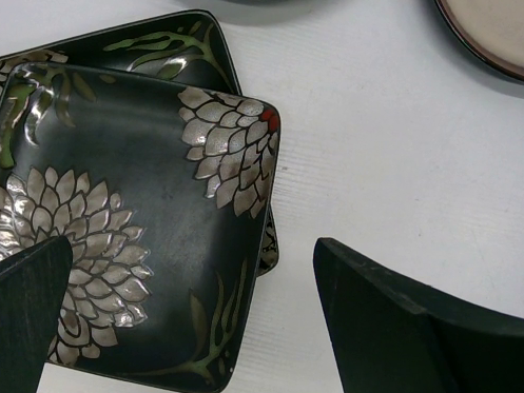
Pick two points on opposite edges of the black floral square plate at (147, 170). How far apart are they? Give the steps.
Actual size: about 19.3 cm
Edge pixels: (82, 369), (144, 77)
Size in the image = sqrt((144 - 82)^2 + (369 - 77)^2) = 299 px
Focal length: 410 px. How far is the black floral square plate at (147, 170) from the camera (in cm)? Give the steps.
Depth = focal length * actual size / size in the image = 410 * 19.3 / 299 = 26.5 cm
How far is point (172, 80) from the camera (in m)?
0.295
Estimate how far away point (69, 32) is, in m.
0.313
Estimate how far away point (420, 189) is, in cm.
30.7
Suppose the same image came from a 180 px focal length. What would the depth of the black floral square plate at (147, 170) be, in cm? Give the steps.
Depth = focal length * actual size / size in the image = 180 * 19.3 / 299 = 11.6 cm
